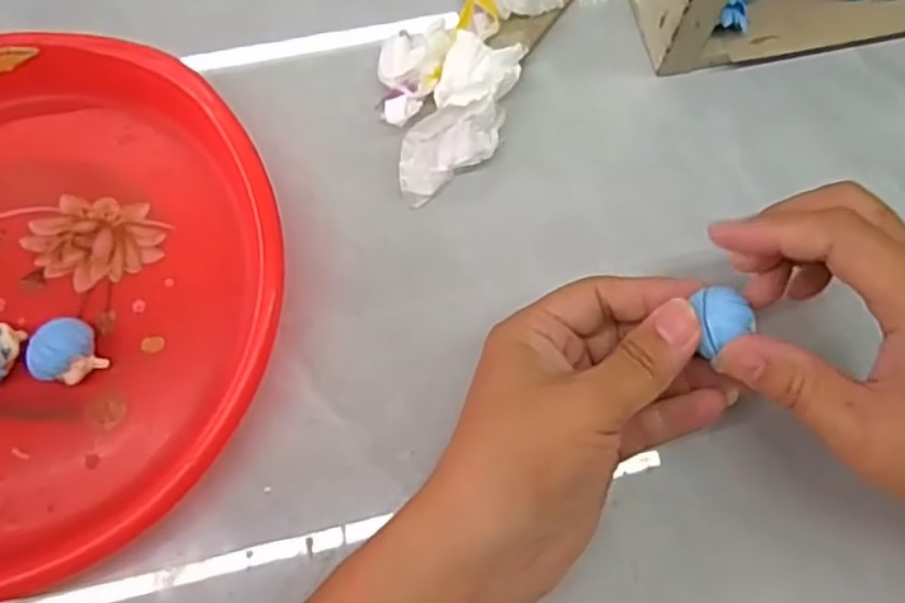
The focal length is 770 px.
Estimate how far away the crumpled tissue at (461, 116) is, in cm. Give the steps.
Edges: (425, 30), (424, 203)
Physical span ≈ 9.1 cm
Apparent span = √((425 − 424)² + (203 − 30)²) = 173 px
Depth = focal length × physical span / apparent span = 770 × 9.1 / 173 = 40.5 cm
